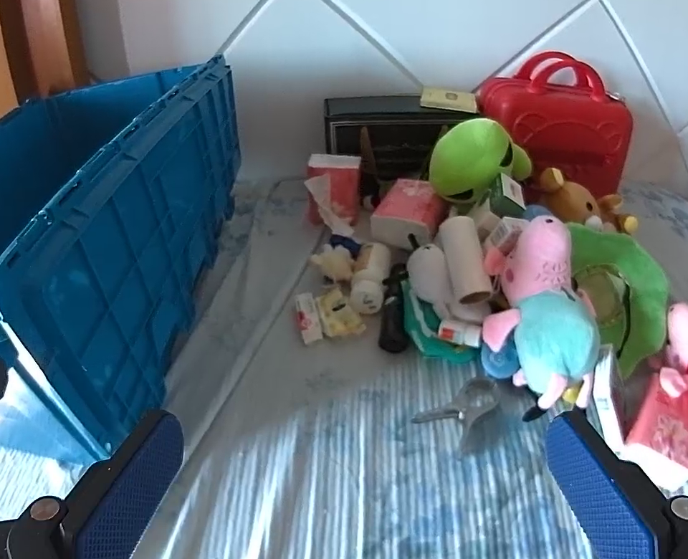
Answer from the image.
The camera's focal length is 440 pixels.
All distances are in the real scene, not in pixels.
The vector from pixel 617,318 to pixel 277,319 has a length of 44.9 centimeters.
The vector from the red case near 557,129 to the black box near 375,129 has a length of 32.1 centimeters.
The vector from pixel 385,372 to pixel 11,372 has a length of 40.5 centimeters.
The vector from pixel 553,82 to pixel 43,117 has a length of 98.0 centimeters.
